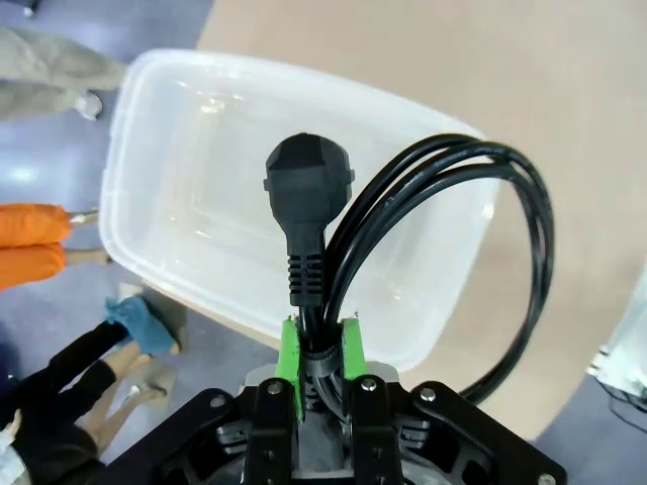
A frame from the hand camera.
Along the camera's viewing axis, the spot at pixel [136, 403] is one hundred sixty-four centimetres out.
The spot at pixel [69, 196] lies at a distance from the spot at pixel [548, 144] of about one hundred ninety-nine centimetres.
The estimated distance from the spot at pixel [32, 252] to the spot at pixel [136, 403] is one hundred centimetres.
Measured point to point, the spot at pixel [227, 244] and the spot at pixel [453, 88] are thirty centimetres apart.
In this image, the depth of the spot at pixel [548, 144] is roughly thirty-two centimetres.
